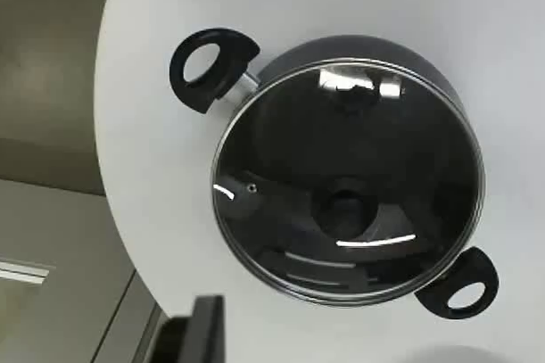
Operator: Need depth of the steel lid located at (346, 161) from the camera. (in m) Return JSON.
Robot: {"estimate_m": 0.622}
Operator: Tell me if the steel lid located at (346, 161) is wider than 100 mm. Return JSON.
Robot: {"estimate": true}
